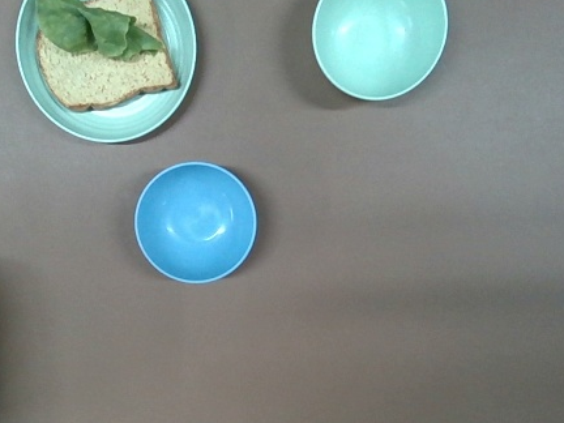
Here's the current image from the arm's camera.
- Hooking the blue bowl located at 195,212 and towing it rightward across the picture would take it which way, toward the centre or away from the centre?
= toward the centre
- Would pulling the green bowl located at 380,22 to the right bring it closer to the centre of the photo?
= no
